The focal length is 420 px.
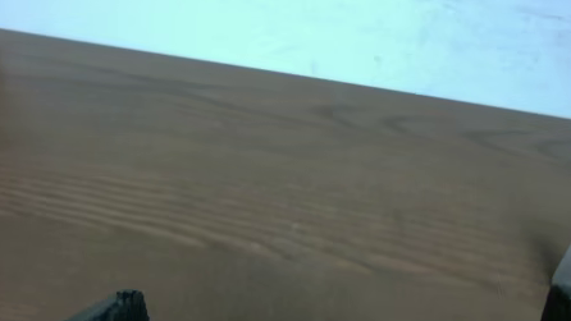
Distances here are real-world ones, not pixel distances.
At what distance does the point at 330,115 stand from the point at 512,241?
0.26m

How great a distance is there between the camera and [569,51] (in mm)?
526

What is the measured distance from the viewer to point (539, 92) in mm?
567

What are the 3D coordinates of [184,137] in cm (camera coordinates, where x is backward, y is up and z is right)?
(-47.5, 2.5, -10.9)

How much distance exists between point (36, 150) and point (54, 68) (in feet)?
0.65

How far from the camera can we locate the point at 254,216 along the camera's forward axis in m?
0.38

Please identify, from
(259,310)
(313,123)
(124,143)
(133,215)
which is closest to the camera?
(259,310)

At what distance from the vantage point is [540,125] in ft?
1.81

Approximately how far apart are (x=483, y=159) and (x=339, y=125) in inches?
7.03

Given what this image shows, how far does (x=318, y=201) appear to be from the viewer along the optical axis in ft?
1.31

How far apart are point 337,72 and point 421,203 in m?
0.28

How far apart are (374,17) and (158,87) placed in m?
0.30

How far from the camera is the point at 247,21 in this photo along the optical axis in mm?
601

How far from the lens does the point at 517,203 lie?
41.0 centimetres

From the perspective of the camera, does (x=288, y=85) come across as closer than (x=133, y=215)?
No

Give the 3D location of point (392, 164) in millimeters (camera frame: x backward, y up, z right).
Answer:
(-454, -4, 120)

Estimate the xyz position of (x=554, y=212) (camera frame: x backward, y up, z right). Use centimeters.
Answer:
(-40.0, -5.5, 28.0)

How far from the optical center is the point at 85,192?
1.284 feet

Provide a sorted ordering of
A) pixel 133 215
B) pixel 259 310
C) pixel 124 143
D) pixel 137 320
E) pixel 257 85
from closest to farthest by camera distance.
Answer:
pixel 137 320, pixel 259 310, pixel 133 215, pixel 124 143, pixel 257 85

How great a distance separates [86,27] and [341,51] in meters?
0.38

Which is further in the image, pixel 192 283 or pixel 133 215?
pixel 133 215

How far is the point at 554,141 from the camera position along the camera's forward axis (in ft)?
1.71
